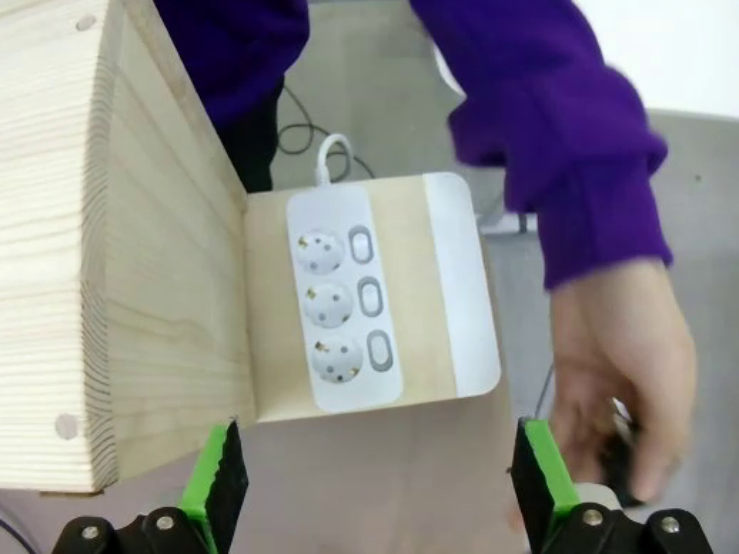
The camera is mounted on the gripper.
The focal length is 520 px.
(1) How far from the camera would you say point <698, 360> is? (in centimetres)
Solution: 139.9
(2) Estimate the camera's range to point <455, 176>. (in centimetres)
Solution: 46.1
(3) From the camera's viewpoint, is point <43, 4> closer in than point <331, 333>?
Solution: Yep
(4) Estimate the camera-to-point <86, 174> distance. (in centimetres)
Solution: 14.4
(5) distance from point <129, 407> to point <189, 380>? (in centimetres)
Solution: 7.5
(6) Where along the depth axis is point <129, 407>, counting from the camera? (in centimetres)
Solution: 16.2
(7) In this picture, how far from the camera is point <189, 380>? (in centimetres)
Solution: 23.7
